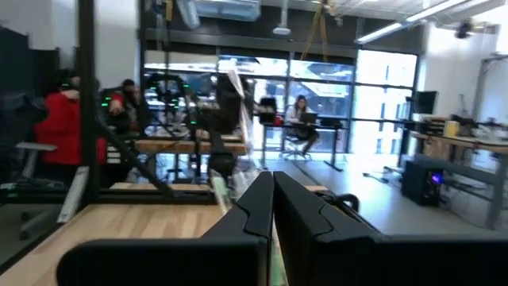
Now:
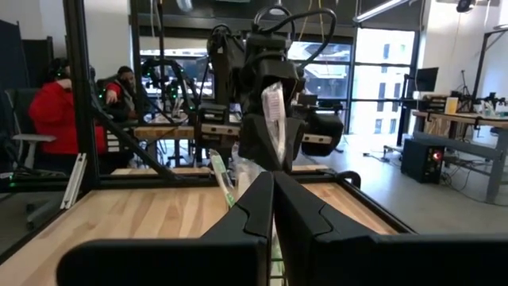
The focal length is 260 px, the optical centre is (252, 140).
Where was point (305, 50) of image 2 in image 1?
[307, 68]
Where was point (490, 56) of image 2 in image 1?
[488, 82]
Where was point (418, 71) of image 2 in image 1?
[418, 93]
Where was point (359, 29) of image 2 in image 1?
[360, 51]
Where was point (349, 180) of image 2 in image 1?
[348, 203]
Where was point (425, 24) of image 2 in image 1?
[426, 48]
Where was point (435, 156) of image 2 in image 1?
[434, 178]
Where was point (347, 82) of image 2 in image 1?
[347, 101]
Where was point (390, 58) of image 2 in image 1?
[391, 79]
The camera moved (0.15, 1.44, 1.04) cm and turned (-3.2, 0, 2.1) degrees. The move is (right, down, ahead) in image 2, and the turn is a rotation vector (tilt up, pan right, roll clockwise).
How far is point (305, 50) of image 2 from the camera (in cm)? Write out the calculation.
Same point in image 1: (307, 68)
Lens distortion: small
With the camera's turn undone = (307, 68) rotated by (3.2, 0, -2.1) degrees = (305, 50)
Shift in x = 305 − 305 = 0 px, too small to triangulate
Depth ≈ 448.1 cm
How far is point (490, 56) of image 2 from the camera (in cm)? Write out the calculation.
Same point in image 1: (488, 82)
Lens distortion: small
With the camera's turn undone = (488, 82) rotated by (3.2, 0, -2.1) degrees = (489, 58)
Shift in y = 58 − 56 = 2 px, too small to triangulate
Depth ≈ 326.4 cm
